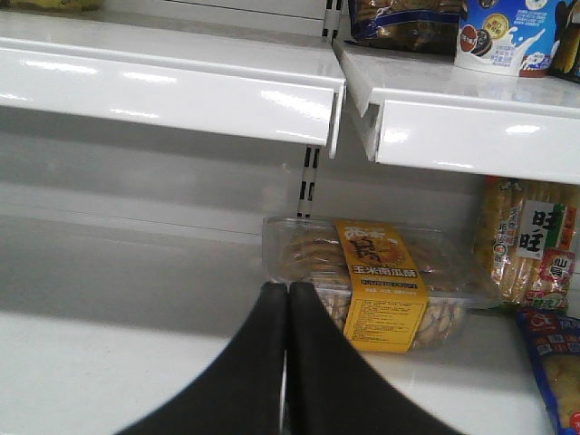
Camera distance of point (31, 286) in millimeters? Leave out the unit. 523
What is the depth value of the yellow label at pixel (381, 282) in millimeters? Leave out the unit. 433
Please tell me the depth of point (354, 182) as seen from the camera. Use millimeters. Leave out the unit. 614
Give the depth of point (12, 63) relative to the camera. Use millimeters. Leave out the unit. 221
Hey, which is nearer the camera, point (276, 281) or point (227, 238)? point (276, 281)
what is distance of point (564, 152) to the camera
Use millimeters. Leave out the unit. 201
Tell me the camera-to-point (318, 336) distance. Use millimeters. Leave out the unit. 87
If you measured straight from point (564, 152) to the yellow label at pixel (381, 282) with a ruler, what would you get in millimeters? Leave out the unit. 254
